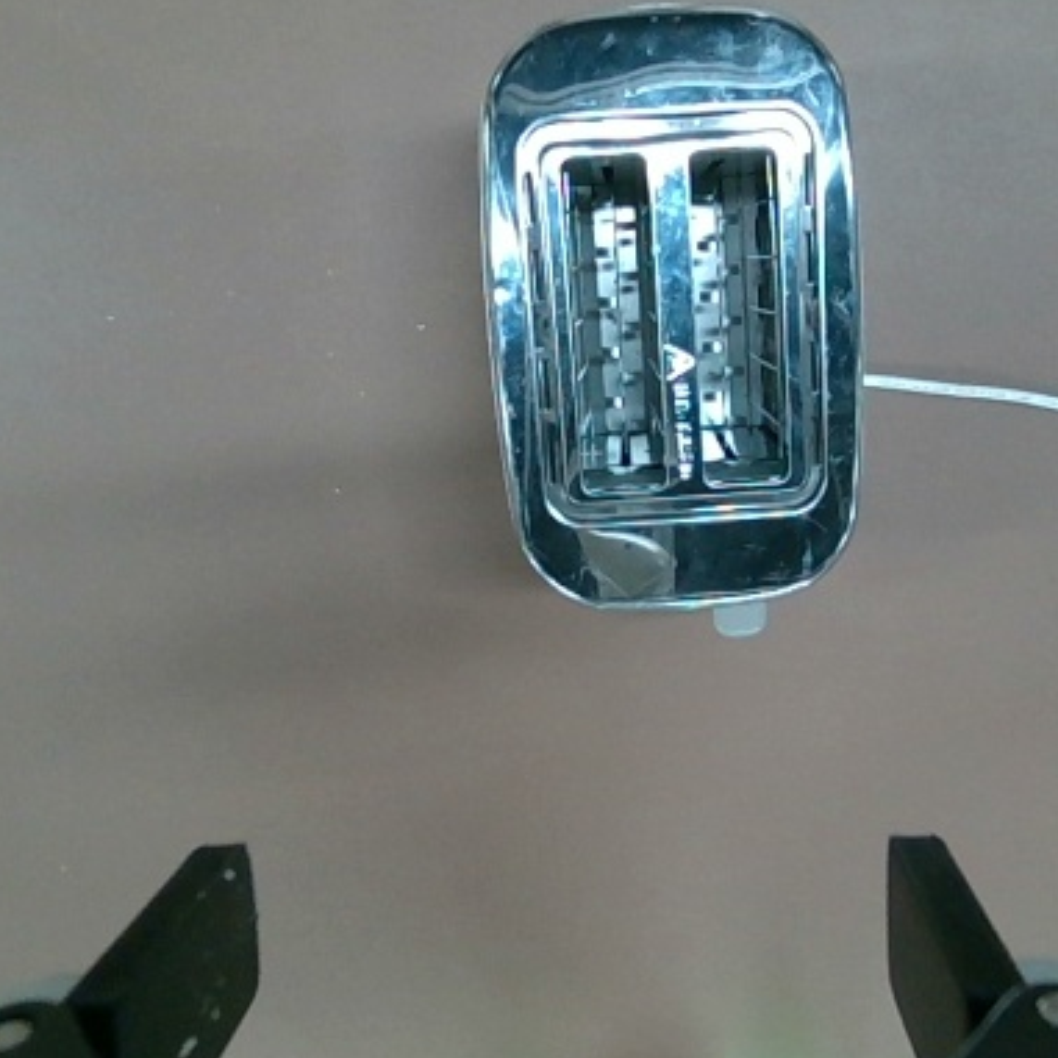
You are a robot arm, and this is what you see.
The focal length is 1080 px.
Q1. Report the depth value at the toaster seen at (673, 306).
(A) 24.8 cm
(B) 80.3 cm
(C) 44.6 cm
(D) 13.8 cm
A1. C

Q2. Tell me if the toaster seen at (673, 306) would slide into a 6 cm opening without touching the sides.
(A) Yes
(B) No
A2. B

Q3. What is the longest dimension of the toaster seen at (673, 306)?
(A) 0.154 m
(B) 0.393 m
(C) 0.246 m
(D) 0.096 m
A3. C

